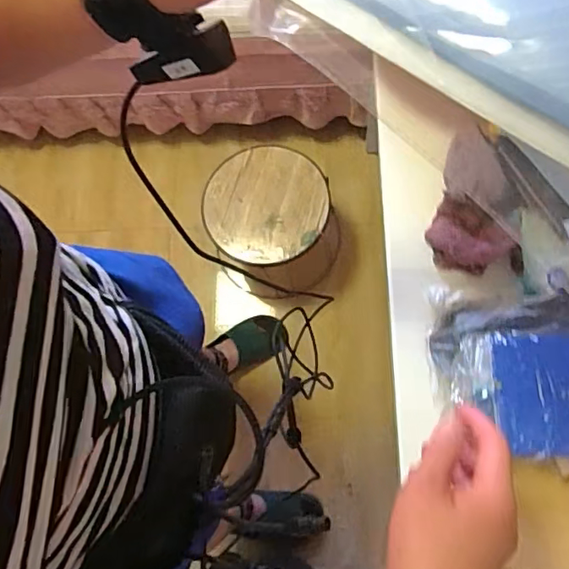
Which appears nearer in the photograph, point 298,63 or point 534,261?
point 534,261

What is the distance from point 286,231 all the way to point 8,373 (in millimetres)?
897

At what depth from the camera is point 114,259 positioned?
0.65 meters

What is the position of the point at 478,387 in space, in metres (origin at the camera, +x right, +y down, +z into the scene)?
(0.185, 0.092, 0.486)

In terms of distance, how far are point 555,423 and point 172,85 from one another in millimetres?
1124

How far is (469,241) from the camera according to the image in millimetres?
565

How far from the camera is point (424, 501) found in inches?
12.31

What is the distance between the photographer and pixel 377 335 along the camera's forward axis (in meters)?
1.37

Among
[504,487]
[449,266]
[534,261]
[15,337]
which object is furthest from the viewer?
[449,266]

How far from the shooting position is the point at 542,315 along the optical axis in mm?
530

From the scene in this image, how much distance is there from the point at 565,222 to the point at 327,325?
896 millimetres

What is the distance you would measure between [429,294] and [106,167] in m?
1.16

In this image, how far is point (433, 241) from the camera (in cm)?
59.7

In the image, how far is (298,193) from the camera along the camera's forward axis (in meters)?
1.15

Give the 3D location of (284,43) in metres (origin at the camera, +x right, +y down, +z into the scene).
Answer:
(0.004, -0.530, 1.066)

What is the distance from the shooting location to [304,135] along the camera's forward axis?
1.44 metres

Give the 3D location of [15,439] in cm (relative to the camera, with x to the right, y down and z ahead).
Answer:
(-12.4, 6.9, 27.5)

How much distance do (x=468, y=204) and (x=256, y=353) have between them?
32.33 inches

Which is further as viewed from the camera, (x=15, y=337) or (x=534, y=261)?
(x=534, y=261)

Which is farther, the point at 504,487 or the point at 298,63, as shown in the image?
the point at 298,63

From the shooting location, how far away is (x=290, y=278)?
4.542 feet

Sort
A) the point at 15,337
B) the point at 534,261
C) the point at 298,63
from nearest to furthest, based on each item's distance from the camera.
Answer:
the point at 15,337
the point at 534,261
the point at 298,63

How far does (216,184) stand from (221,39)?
2.841 feet
